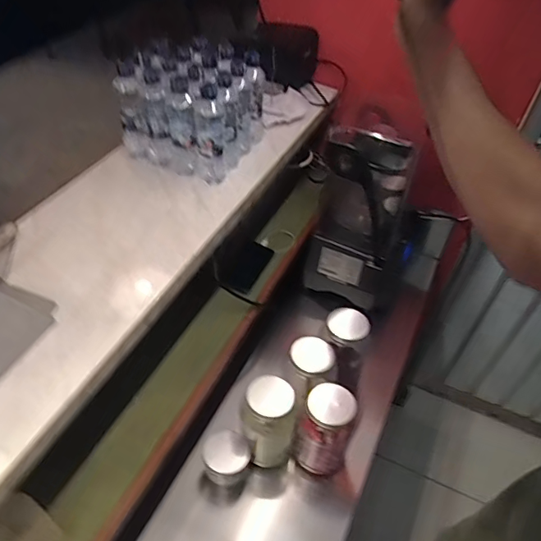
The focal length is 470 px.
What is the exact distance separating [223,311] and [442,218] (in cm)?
79.3

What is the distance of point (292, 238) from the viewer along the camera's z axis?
128.5cm

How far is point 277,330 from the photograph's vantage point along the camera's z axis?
1498 millimetres

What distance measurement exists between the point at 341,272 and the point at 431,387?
1.21 meters

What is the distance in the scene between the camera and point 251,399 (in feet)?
2.90

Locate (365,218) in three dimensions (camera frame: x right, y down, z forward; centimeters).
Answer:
(23.9, -12.8, 120.0)

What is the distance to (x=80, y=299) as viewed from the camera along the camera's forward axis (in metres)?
0.76

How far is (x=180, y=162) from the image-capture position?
1024 mm

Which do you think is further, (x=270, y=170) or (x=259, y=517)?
(x=259, y=517)

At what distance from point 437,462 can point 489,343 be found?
36.10 inches

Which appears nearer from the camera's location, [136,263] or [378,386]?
[136,263]

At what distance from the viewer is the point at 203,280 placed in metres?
1.02

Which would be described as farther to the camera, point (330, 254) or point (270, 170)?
point (330, 254)

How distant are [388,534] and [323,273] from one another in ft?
4.51

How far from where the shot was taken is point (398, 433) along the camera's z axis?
7.723 ft

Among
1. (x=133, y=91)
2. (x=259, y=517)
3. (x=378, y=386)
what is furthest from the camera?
(x=378, y=386)

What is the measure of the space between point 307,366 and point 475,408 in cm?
162.7

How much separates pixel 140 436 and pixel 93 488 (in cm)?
12.6

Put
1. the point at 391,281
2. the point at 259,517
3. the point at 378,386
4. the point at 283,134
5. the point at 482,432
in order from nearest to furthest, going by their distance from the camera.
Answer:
the point at 283,134, the point at 391,281, the point at 259,517, the point at 378,386, the point at 482,432

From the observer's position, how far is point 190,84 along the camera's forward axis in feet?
3.04

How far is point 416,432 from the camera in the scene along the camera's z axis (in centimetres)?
234.3

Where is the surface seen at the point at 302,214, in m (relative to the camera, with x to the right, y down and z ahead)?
(0.083, -0.142, 1.237)

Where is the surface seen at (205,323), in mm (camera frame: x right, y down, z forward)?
(-141, 117, 1026)
